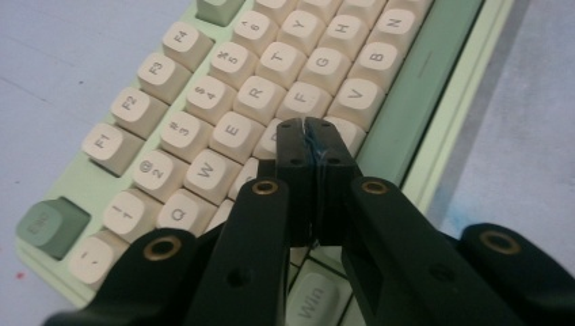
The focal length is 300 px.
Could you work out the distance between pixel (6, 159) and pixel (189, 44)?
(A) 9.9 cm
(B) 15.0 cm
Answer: B
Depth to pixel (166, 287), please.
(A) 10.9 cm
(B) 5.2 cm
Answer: B
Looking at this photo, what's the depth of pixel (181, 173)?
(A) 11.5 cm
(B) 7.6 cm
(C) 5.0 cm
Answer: A
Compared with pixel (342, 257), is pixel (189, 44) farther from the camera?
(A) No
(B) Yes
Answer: B
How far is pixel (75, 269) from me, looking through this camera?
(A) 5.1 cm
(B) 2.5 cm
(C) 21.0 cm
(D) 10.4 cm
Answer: D
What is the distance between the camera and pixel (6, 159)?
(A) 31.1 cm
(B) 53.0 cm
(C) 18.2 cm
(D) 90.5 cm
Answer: C
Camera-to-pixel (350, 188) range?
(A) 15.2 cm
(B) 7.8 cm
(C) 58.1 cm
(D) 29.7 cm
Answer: B
